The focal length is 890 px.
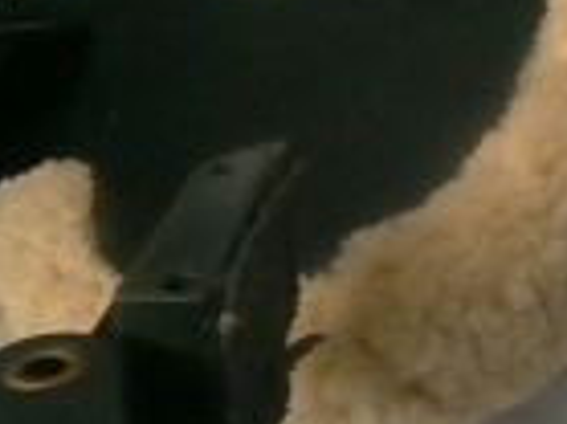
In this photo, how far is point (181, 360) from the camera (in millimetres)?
73

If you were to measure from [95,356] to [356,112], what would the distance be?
0.091m

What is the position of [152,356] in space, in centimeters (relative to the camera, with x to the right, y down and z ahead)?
(-1.0, 1.2, 7.4)

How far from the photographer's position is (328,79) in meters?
0.163

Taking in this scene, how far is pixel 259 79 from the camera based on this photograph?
0.571 ft

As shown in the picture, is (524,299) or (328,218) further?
(328,218)

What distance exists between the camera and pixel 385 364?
12.7cm

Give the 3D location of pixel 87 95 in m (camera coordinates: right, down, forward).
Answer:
(-0.043, -0.026, 0.204)

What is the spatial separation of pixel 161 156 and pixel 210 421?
0.108 m

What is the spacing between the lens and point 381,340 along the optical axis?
0.420ft

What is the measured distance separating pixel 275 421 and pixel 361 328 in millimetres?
45

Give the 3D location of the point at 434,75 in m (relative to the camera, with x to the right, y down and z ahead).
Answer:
(0.026, -0.023, 0.148)

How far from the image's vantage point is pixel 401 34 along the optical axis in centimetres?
15.7

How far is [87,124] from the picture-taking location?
0.197 m

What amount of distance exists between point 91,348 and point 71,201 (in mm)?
112

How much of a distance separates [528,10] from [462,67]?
1.4 cm

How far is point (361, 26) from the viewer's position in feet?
0.540

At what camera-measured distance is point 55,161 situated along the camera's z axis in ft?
0.637

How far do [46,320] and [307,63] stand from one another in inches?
2.62
